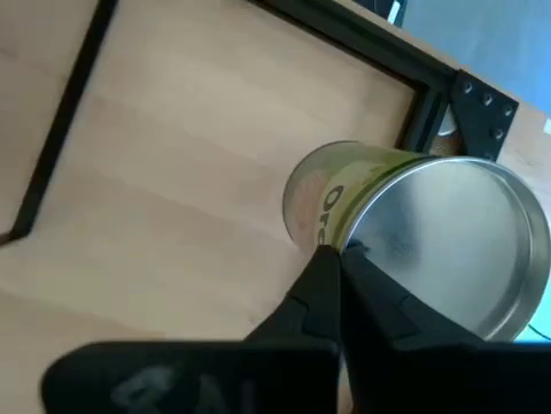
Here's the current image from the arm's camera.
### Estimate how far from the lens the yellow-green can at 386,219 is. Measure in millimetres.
119

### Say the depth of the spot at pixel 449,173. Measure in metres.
0.119

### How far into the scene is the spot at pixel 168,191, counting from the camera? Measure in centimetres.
26.3

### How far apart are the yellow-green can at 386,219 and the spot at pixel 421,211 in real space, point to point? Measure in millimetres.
13

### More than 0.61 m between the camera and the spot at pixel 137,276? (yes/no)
No.

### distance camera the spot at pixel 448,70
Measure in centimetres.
28.2

